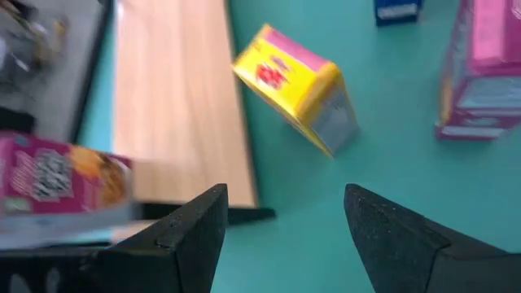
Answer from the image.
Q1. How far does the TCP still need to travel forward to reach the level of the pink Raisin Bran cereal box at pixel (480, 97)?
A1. About 5.2cm along the axis.

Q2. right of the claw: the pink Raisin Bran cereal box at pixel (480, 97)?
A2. Yes.

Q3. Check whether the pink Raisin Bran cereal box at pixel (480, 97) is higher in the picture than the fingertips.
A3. Yes.

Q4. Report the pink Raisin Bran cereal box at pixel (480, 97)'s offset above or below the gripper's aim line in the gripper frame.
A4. It's 3.3cm up.

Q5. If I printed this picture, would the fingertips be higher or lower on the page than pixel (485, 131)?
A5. In the picture, the fingertips appear lower than pixel (485, 131).

